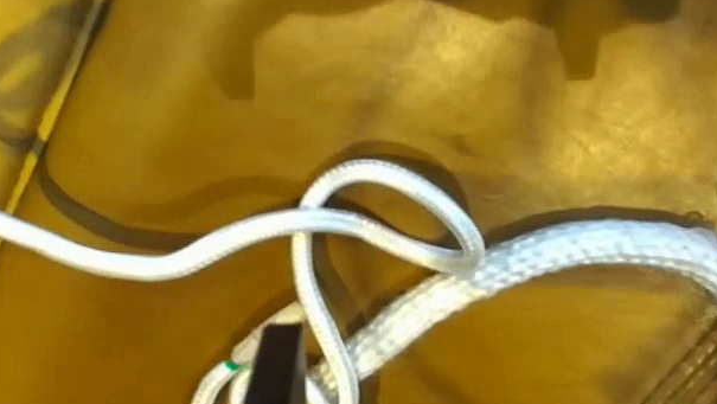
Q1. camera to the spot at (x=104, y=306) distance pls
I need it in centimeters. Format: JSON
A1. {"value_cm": 29.4}

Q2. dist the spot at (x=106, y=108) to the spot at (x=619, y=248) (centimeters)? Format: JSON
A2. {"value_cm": 16.2}

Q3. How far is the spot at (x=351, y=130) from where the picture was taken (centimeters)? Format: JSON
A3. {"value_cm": 26.3}

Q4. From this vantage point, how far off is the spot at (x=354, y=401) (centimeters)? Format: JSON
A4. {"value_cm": 28.2}

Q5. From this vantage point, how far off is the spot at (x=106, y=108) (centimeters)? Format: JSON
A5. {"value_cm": 27.1}

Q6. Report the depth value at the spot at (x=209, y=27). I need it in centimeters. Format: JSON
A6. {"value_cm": 25.8}

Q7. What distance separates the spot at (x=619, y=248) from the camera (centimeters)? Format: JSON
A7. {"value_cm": 25.9}

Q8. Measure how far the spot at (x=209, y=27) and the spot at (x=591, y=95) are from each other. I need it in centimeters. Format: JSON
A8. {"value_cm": 11.3}

